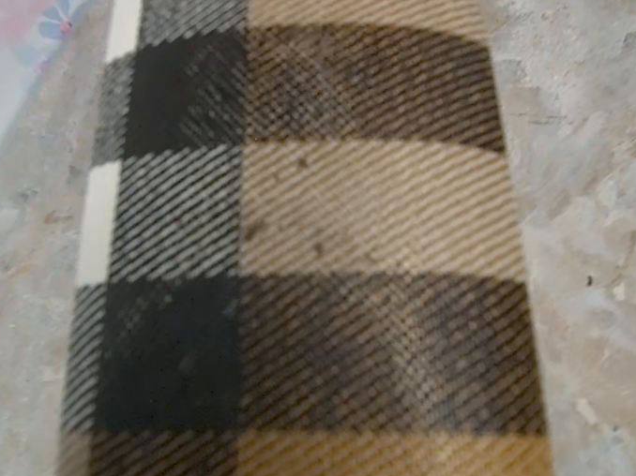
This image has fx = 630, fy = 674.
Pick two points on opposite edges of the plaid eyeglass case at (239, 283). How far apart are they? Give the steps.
Real span ≈ 5.4 cm
Opposite edges: (75, 283), (524, 283)
Span in the image = 524 - 75 = 449 px
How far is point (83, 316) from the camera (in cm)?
7.5
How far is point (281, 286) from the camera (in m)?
0.068
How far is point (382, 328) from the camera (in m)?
0.067
